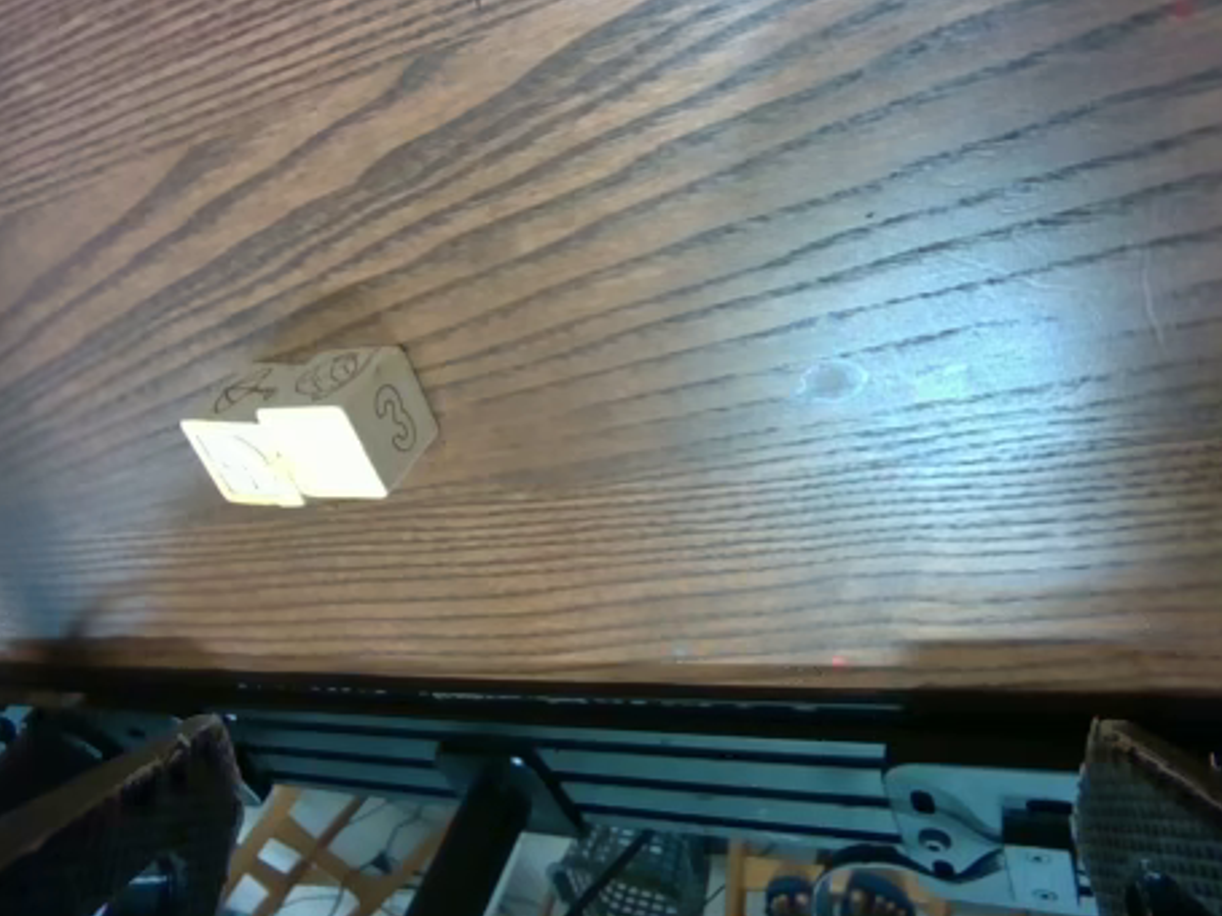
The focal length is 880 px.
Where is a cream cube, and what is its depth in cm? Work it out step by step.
Pixel: (353, 425)
Opposite edges: (289, 460), (418, 388)
Span in the image = √((418 - 289)² + (460 - 388)²) = 148 px
True span ≈ 3.9 cm
Distance from the camera = focal length · true span / span in the image = 880 · 3.9 / 148 = 23.2 cm
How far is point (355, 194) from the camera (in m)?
0.211
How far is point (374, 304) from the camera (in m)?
0.232
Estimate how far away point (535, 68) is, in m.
0.177
